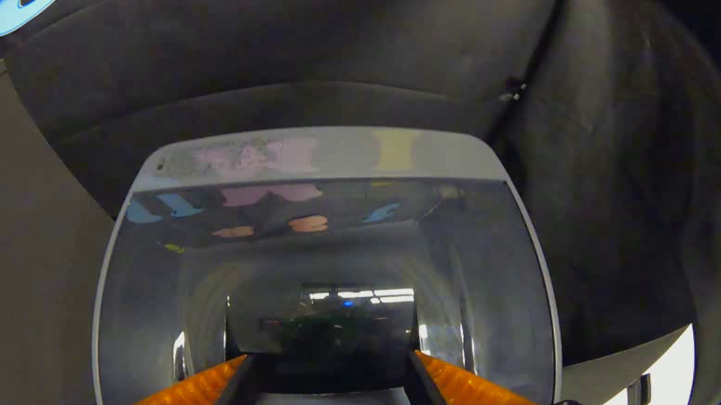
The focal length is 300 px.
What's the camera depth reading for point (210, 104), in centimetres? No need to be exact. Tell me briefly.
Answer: Depth: 57 centimetres.
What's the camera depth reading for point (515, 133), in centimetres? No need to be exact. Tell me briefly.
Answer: Depth: 76 centimetres.
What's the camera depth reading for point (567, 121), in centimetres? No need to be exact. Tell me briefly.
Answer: Depth: 59 centimetres.
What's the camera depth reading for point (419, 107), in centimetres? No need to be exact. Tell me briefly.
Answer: Depth: 72 centimetres.
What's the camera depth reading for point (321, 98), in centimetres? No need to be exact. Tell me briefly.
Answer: Depth: 64 centimetres.
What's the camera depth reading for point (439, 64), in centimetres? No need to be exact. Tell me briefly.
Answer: Depth: 63 centimetres.
